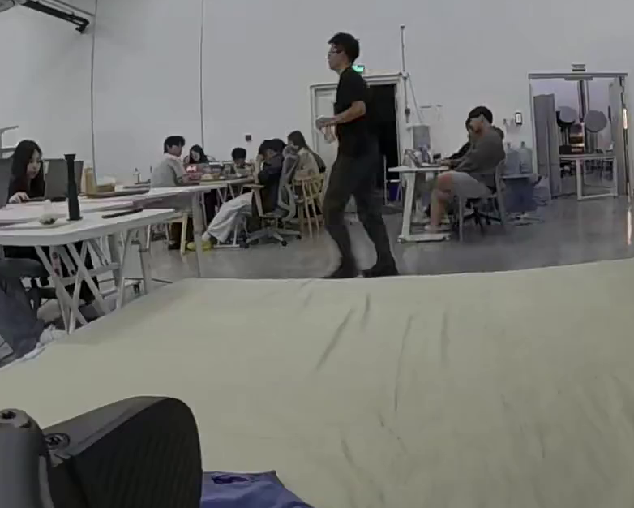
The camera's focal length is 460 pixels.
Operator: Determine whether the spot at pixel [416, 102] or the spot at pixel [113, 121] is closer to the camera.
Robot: the spot at pixel [416, 102]
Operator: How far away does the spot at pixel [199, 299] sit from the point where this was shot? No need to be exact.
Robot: around 1.4 meters
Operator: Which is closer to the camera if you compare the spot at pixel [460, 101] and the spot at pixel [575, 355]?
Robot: the spot at pixel [575, 355]
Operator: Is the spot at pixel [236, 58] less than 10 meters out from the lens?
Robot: yep
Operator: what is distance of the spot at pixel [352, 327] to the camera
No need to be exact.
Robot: around 1.1 meters
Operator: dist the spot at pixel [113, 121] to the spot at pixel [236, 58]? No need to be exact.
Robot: around 2.7 meters
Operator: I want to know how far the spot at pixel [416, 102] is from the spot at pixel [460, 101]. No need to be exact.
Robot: around 0.7 meters
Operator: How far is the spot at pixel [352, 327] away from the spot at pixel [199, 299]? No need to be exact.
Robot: around 0.5 meters
